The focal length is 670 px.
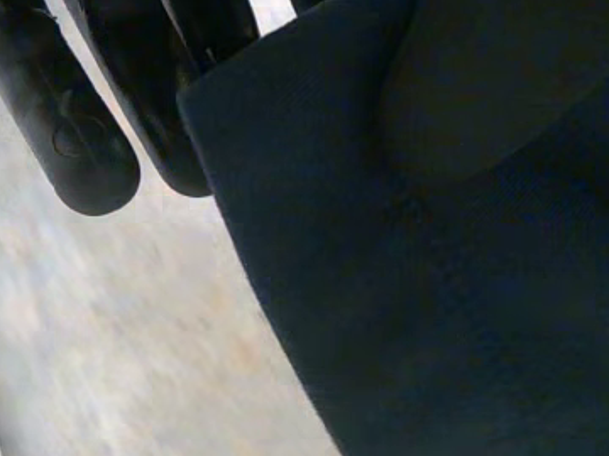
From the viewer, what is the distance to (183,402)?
0.614 metres

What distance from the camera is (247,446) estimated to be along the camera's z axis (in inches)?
22.95

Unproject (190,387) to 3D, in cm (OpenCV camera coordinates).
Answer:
(-10.6, 14.8, 61.7)

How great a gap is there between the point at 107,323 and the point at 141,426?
0.113 meters

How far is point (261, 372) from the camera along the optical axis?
0.602 metres

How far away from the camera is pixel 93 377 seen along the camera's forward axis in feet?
2.131

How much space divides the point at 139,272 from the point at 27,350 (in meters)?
0.143

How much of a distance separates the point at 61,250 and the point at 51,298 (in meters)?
0.054

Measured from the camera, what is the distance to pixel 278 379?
595 mm

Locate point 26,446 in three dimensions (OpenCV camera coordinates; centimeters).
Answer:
(-27.1, 21.4, 64.0)

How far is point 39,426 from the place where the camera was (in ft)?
2.115

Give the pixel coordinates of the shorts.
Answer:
[542, 350]

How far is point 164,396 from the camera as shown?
2.043 feet

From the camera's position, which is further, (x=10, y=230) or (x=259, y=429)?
(x=10, y=230)

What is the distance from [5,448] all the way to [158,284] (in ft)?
0.717

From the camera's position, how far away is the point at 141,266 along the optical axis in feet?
2.246
